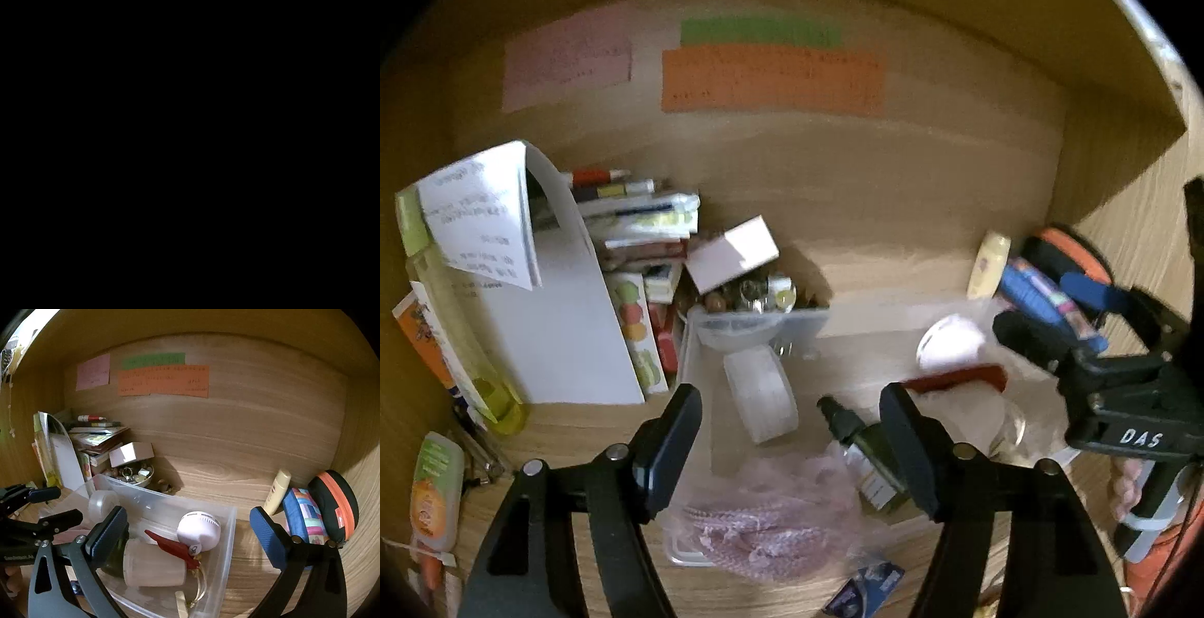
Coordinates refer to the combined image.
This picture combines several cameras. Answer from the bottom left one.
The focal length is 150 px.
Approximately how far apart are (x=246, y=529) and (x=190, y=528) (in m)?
0.13

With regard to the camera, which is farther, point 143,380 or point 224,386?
point 143,380

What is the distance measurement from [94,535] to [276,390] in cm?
31.8

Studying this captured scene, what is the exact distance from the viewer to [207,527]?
0.583 feet

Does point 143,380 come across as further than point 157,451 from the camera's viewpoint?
No

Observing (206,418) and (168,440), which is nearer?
(206,418)

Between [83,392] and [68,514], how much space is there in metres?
0.37

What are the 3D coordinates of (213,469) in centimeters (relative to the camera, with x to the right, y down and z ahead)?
(5.7, 0.6, 31.6)

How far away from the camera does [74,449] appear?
0.23m

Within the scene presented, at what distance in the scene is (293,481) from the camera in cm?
27.3

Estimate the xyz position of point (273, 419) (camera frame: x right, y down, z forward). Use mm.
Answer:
(164, -90, 236)

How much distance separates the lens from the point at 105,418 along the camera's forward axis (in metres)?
0.30

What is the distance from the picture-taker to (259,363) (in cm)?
19.4

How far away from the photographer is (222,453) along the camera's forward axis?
296 mm

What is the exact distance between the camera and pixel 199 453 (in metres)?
0.31

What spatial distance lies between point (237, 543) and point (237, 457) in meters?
0.17

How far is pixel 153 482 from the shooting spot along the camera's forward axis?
0.32m

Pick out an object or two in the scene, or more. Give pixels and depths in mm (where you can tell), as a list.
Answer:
- small box (131,454): 265 mm
- tape roll (102,501): 200 mm
- frosted cup (154,566): 129 mm
- red clip (173,546): 145 mm
- black-and-orange case (333,506)
- cream tube (278,492): 244 mm
